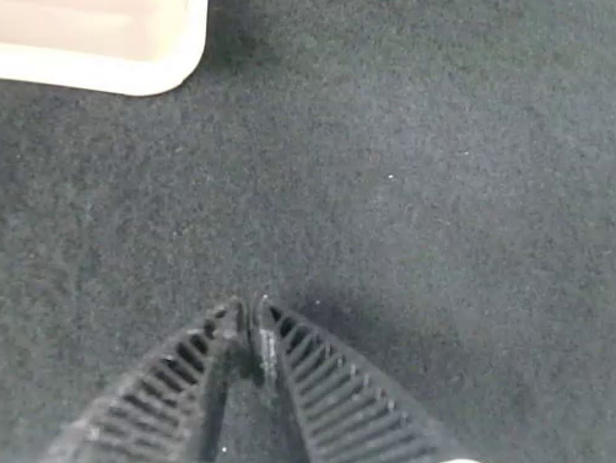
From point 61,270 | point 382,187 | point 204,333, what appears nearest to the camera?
point 204,333

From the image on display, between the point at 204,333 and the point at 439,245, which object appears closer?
the point at 204,333

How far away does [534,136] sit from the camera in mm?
165

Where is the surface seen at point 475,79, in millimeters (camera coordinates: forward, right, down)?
(164, 48, -44)

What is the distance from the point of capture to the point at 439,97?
0.528 ft

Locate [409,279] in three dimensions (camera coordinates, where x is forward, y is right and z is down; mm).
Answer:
(150, 27, 13)

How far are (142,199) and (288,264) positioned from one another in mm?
40

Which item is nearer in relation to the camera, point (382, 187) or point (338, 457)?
point (338, 457)

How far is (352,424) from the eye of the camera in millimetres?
91

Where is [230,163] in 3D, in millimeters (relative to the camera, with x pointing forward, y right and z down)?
(145, -20, -18)

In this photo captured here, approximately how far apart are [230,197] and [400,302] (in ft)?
0.17

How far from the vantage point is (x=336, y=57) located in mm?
156

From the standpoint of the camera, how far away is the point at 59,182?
0.14m

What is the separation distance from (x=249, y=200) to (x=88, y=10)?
5.7 centimetres

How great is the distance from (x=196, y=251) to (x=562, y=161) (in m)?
0.11

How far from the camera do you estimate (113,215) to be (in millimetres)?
137

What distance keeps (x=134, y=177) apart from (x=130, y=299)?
1.20 inches

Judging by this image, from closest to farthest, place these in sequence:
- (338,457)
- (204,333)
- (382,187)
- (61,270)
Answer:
(338,457)
(204,333)
(61,270)
(382,187)

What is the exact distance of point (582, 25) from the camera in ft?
0.57

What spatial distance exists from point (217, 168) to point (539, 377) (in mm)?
103

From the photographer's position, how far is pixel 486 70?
16.5 cm

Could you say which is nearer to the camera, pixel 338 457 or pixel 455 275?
pixel 338 457

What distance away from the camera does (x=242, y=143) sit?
5.78 inches
